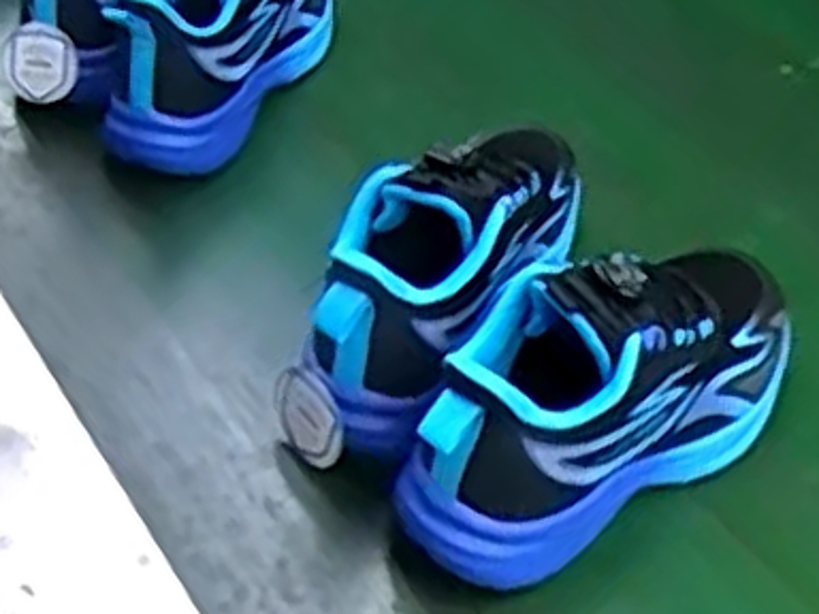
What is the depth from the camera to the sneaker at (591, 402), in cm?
59.8
